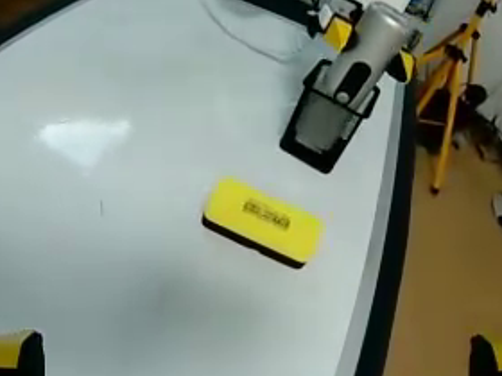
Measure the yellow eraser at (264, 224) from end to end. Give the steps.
Physical size: about 10.7 cm
Endpoints: (210, 199), (316, 248)
Size in the image = sqrt((316 - 210)^2 + (248 - 199)^2) = 117 px
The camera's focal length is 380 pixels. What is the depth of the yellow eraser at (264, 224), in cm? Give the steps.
Depth = focal length * physical size / size in the image = 380 * 10.7 / 117 = 34.8 cm
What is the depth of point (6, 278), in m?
0.264
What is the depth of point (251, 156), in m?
0.432
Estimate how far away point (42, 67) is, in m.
0.437
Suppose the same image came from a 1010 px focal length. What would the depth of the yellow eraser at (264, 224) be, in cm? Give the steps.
Depth = focal length * physical size / size in the image = 1010 * 10.7 / 117 = 92.4 cm
